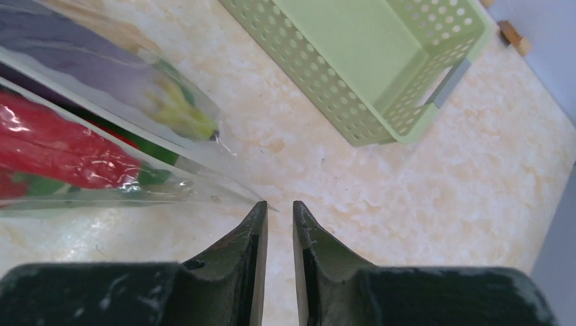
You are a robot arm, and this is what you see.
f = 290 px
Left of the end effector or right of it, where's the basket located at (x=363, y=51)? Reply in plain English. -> Aligning the TCP with the basket located at (x=363, y=51) requires a shift to the right.
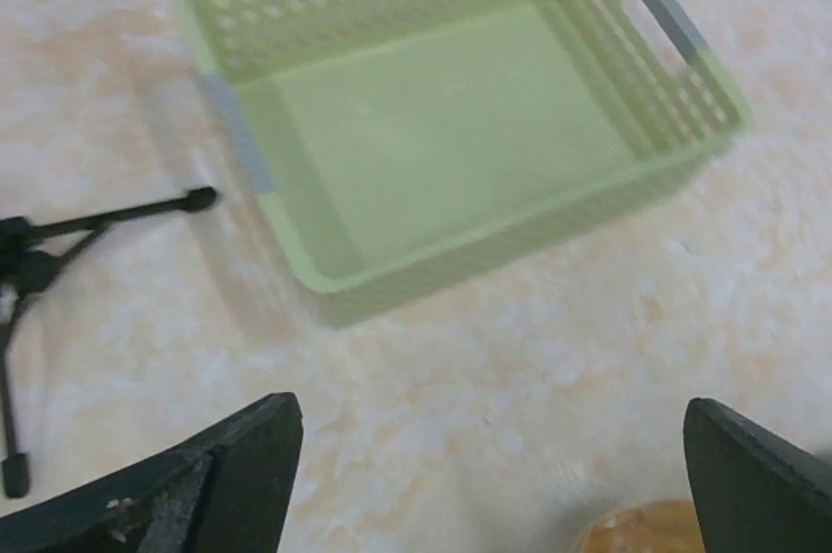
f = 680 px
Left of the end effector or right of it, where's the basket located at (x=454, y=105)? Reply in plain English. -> Aligning the TCP with the basket located at (x=454, y=105) requires a shift to the left.
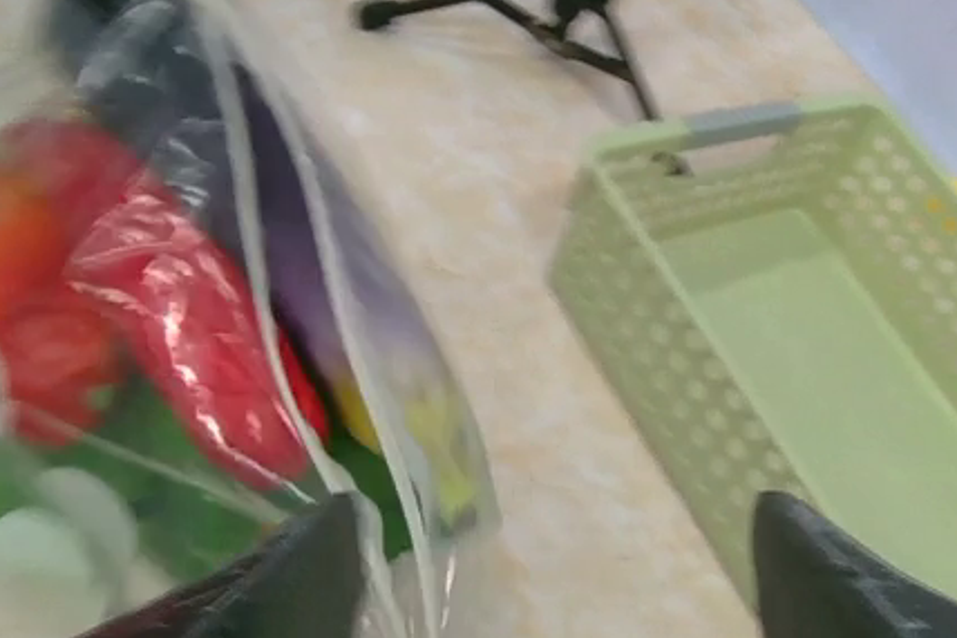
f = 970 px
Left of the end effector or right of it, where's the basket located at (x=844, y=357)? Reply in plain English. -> Aligning the TCP with the basket located at (x=844, y=357) requires a shift to the right.
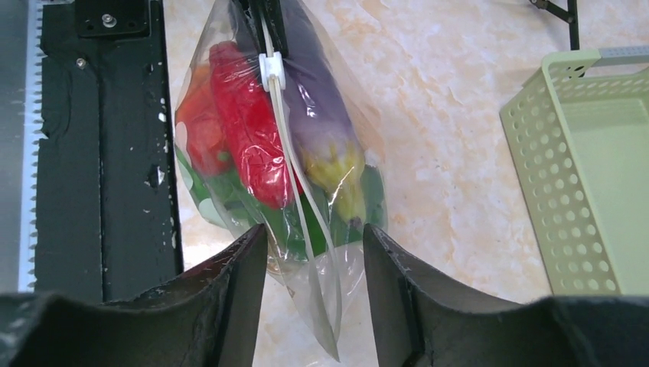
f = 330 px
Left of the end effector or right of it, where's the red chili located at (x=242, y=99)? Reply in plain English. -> Aligning the TCP with the red chili located at (x=242, y=99) requires a shift to the left.
